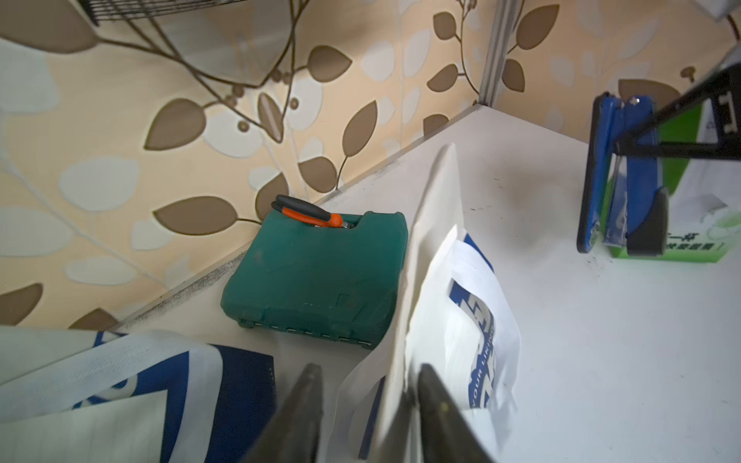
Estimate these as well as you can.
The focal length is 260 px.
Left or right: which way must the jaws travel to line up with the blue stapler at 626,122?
right
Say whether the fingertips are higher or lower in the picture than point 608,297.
lower
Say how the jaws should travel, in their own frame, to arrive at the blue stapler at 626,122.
right by 25.4 cm, up by 6.2 cm and forward by 21.0 cm
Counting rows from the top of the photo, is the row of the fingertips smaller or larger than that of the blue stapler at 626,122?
larger
